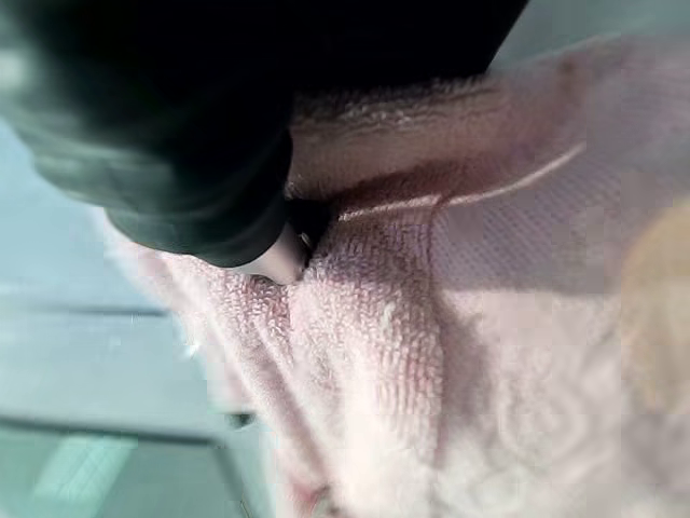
Input: What is the distance between pixel (684, 263) and pixel (595, 394), measured point to point (metres)? Round it. Format: JSON
Output: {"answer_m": 0.05}
Input: 0.05 meters: is pixel (595, 394) farther than that from the camera? Format: JSON
Output: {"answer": true}
Input: Work out how far pixel (547, 117) is from the camera's viewpoint. [metres] Round it. Format: JSON
Output: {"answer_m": 0.10}
Input: From where this photo was taken, how far away is pixel (556, 433) (metres)? Round it. Format: JSON
Output: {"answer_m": 0.13}
Input: i need the depth for pixel (684, 263)
[metres] Round it. Format: JSON
Output: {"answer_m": 0.11}
Input: Does pixel (145, 231) fall at a range of less than 0.09 meters from the camera? Format: JSON
Output: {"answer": true}
Input: How far does the camera sit from pixel (587, 64) (metres)? Round it. Format: JSON
Output: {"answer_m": 0.10}
Input: Depth reading at pixel (642, 367) (metres)? Round it. Format: JSON
Output: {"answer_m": 0.12}
